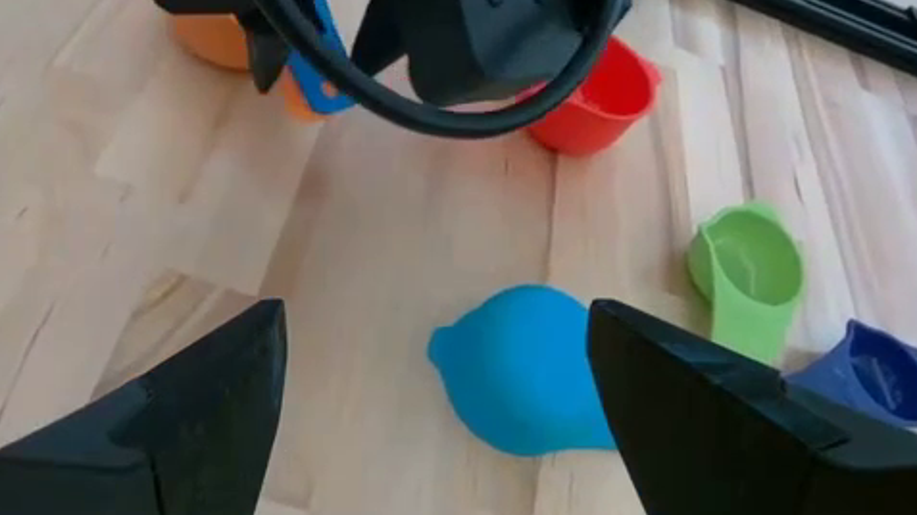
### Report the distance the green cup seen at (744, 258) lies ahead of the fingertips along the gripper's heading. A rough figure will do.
0.23 meters.

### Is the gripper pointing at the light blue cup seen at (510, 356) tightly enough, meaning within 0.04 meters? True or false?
False.

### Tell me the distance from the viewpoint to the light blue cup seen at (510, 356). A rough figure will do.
0.26 meters.

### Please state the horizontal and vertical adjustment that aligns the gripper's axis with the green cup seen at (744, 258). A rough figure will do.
0.19 meters right, 0.09 meters down.

